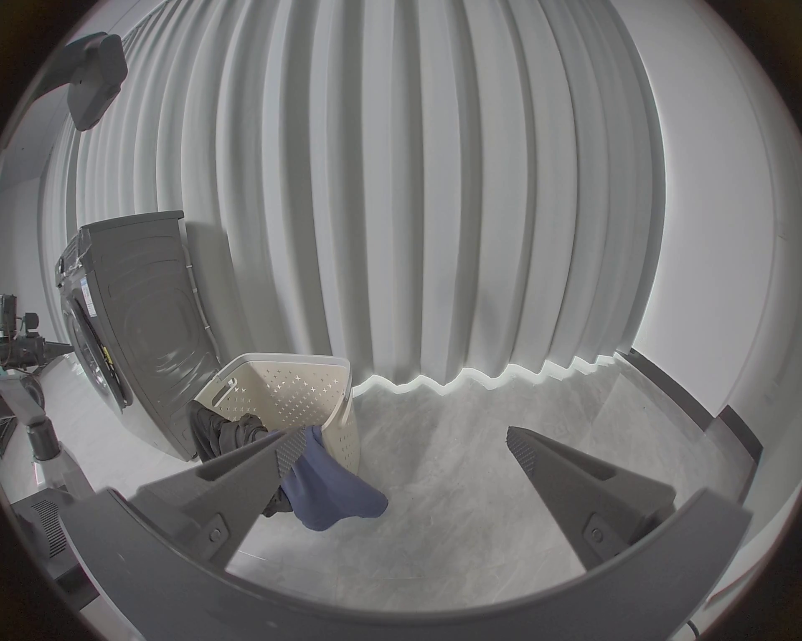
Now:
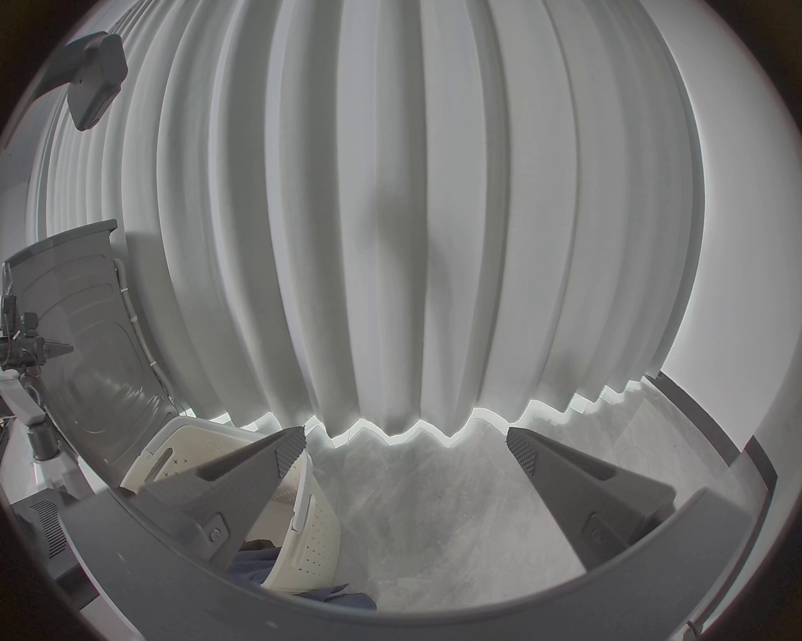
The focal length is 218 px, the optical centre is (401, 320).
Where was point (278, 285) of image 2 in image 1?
[318, 266]
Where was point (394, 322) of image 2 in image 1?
[402, 292]
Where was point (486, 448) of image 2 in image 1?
[472, 396]
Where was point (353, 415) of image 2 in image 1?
[368, 370]
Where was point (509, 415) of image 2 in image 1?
[491, 372]
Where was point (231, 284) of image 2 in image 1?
[286, 263]
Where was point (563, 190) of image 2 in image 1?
[520, 200]
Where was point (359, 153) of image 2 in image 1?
[380, 178]
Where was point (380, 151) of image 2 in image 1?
[394, 178]
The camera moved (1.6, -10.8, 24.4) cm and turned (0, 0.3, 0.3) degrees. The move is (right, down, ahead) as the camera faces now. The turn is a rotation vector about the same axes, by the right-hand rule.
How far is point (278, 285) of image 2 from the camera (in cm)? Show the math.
Match in image 1: (318, 266)
Lens distortion: too large to triangulate
Estimated depth ≈ 55.4 cm
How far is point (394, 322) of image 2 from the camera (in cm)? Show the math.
Match in image 1: (402, 292)
Lens distortion: small
With the camera's turn undone = (402, 292) rotated by (0, -0.3, -0.3) degrees = (401, 292)
Disparity in y = 292 − 322 = -30 px
Pixels from centre = 292 − 320 = -28 px
Depth = (focal length × move down − pixels from centre × move ahead) / disparity = (218 × (-10.8) − (-28) × 24.4) / (-30) = (-2354.4 − (-683.2)) / (-30) = -1671.2 / (-30) = 55.7 cm
